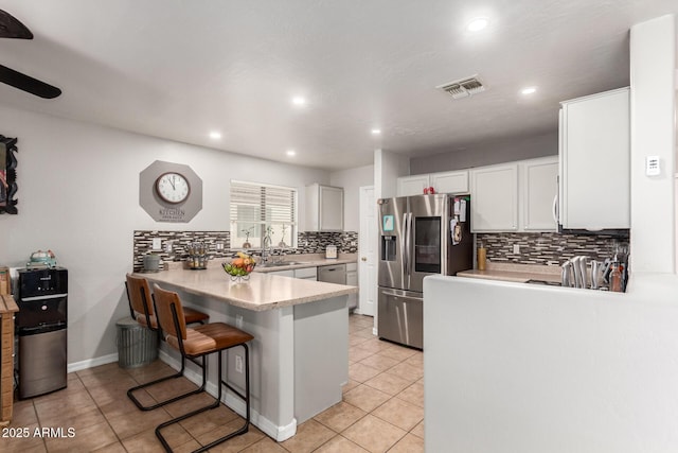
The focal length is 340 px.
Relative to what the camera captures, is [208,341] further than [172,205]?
No

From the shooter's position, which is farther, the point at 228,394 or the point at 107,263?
the point at 107,263

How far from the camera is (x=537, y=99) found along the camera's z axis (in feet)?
9.17

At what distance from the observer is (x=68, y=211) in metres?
3.28

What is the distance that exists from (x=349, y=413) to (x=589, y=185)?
2.27 metres

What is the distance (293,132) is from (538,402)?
336cm

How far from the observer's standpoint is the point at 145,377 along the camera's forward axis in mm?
3166

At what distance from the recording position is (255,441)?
2166 millimetres

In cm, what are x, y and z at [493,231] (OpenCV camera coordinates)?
(182, 6, 396)

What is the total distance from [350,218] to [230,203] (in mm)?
2116

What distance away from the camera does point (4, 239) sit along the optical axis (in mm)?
2959

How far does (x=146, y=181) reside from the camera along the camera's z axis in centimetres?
381

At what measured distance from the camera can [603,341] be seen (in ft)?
2.40

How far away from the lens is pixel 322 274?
16.8 ft

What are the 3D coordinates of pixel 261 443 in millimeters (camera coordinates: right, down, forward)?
(-497, 1387, 2143)

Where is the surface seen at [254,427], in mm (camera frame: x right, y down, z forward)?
(-586, 1394, 2336)

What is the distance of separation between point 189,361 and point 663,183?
12.2ft

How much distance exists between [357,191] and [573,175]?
375 cm

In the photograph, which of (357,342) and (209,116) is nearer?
(209,116)

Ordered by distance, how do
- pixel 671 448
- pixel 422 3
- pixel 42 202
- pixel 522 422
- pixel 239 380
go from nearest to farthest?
pixel 671 448, pixel 522 422, pixel 422 3, pixel 239 380, pixel 42 202

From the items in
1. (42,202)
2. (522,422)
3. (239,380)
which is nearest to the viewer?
(522,422)

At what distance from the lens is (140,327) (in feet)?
11.1

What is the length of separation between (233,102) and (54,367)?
275 cm
